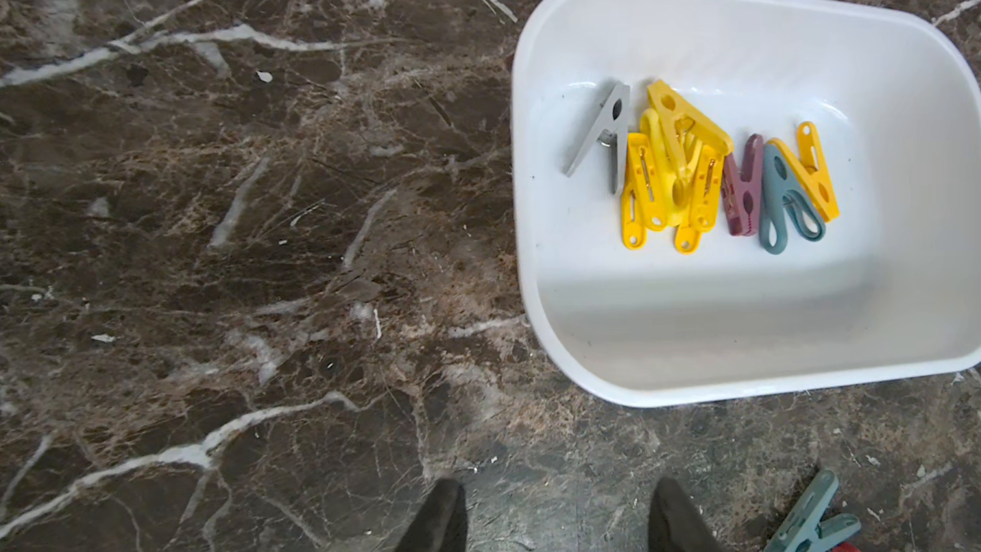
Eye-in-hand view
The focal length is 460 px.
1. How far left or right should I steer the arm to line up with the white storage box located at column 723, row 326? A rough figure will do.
91 millimetres to the right
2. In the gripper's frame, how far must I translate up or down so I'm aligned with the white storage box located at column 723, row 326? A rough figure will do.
61 millimetres down
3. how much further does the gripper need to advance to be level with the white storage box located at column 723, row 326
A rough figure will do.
roughly 141 millimetres
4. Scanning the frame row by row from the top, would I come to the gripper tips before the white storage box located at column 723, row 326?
no
